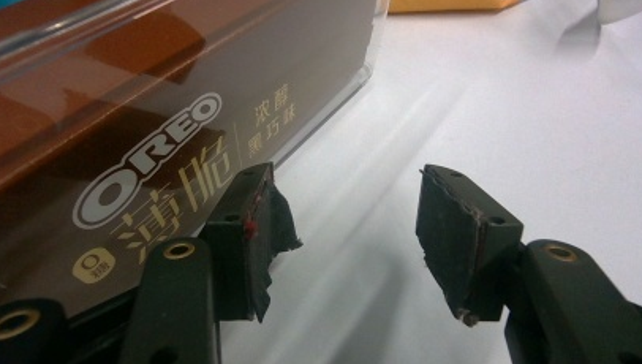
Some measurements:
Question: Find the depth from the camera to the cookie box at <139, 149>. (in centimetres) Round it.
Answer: Looks like 7 centimetres.

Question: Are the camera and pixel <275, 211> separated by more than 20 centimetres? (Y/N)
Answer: N.

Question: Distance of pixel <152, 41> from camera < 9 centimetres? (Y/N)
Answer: Y.

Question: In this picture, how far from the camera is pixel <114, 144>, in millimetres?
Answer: It's about 67 millimetres away.

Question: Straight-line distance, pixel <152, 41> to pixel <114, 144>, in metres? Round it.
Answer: About 0.02 metres.

